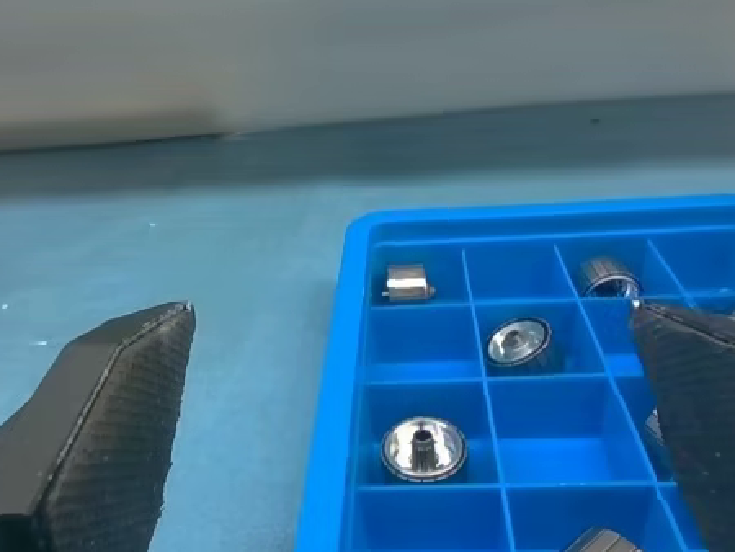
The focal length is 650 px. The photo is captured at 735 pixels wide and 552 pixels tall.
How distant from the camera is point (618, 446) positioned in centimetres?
25.4

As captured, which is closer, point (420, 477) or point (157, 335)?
point (157, 335)

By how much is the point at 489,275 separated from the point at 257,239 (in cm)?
18.9

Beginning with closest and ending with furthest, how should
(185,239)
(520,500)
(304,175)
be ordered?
(520,500) → (185,239) → (304,175)

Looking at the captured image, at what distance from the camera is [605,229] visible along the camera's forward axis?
35.1 cm

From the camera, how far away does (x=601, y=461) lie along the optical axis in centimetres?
26.6

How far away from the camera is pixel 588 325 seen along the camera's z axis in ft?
0.970

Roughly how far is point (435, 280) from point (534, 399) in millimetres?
104

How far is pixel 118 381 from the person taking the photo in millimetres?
75

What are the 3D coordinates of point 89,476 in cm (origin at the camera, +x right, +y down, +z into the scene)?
(-3.0, 2.1, 6.7)

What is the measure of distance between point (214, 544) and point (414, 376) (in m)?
0.119

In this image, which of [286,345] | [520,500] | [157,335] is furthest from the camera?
[286,345]

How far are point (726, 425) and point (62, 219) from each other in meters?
0.540

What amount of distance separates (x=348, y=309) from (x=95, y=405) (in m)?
0.224

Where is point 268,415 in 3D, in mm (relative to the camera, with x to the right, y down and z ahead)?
(-48, 68, 309)

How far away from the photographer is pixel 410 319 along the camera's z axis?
1.048 ft

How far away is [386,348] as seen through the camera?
1.060 ft

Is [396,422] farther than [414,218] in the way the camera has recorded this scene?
No

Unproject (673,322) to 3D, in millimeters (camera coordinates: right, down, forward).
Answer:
(45, 7, 93)

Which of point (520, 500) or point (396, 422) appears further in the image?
point (396, 422)

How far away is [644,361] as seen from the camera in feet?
0.331

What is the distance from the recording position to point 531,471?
0.265 meters

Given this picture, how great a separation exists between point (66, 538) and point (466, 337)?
10.56 inches
